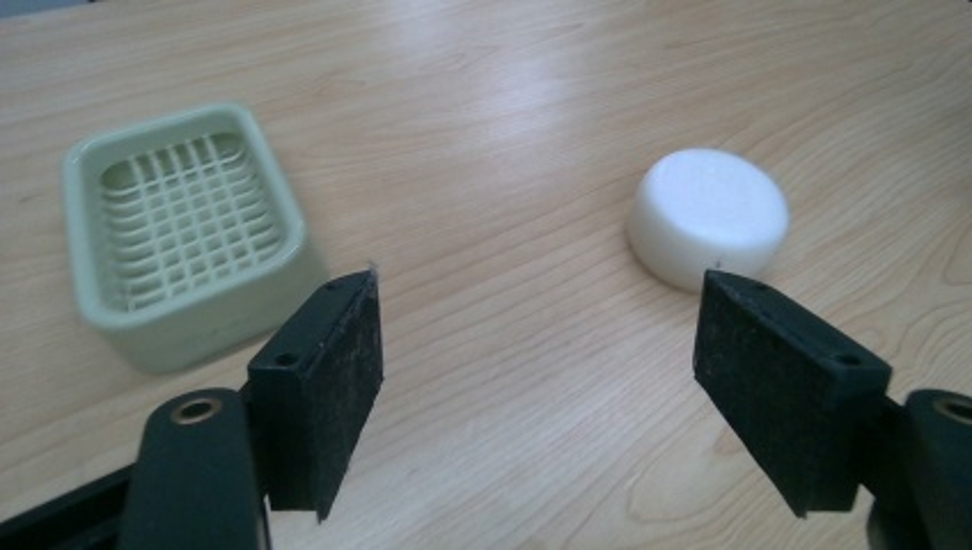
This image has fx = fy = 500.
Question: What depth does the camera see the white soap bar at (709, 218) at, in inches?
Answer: 8.1 inches

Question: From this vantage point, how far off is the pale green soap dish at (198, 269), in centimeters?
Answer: 21.2 centimeters

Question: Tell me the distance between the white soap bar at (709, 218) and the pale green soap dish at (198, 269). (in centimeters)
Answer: 21.6 centimeters

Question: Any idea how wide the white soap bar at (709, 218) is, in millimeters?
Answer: 61 millimeters

